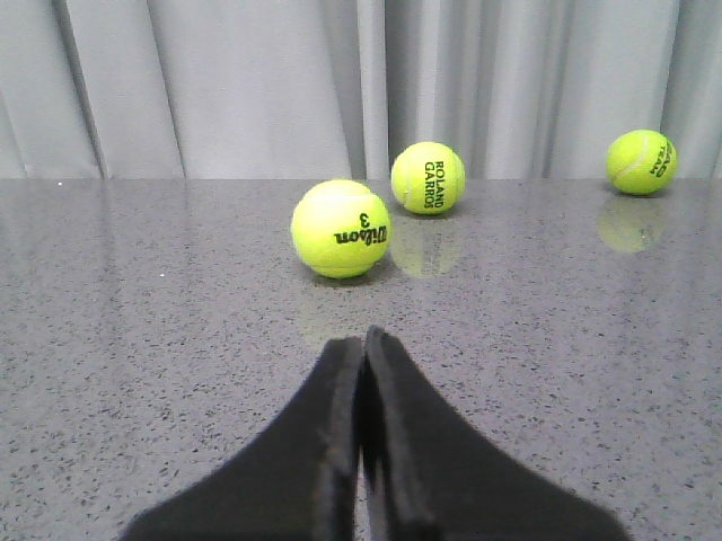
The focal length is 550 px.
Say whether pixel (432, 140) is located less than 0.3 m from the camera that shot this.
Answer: no
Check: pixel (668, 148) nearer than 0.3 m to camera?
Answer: no
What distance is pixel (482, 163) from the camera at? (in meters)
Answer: 0.660 m
